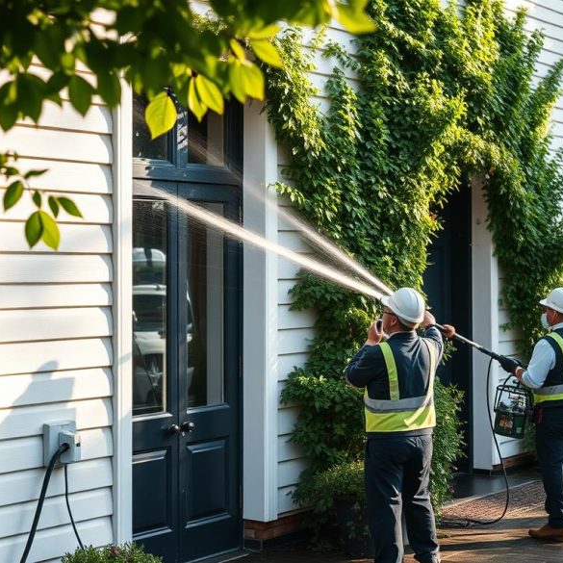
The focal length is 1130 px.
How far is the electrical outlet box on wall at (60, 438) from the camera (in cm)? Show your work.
Opposite edges: (65, 421), (65, 464)
Actual size ≈ 26.4 cm
Size in the image = 464 - 421 = 43 px
Depth = focal length × actual size / size in the image = 1130 × 26.4 / 43 = 693.8 cm
